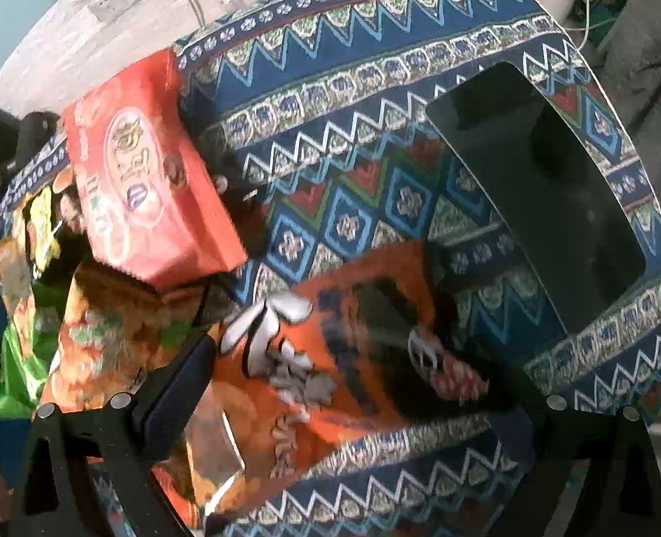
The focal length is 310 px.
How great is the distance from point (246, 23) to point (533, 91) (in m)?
0.20

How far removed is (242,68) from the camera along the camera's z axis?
167mm

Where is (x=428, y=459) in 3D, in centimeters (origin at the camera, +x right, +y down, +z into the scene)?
(5.0, 10.1, 13.3)

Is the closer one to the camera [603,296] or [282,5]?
[603,296]

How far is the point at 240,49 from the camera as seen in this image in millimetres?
163

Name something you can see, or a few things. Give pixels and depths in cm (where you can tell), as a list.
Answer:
- orange snack bag (329,369)
- patterned cloth (353,80): 16.3 cm
- flat black slab (537,194): 13.3 cm
- red pack (139,170): 13.0 cm

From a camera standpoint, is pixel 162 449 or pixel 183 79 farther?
pixel 183 79

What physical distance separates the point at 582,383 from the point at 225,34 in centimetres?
32.2

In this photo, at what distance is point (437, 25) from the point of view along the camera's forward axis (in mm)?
150

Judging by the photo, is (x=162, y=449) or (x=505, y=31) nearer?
(x=162, y=449)

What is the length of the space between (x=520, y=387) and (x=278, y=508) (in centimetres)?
15.6

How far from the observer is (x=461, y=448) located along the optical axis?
13.0 cm

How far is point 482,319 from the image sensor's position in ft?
0.47

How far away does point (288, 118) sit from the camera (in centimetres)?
17.0

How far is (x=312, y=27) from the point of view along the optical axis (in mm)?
156

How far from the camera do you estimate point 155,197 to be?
0.13 m

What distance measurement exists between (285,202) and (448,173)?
0.302 feet

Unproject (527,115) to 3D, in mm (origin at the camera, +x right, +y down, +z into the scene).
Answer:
(113, -86, 132)
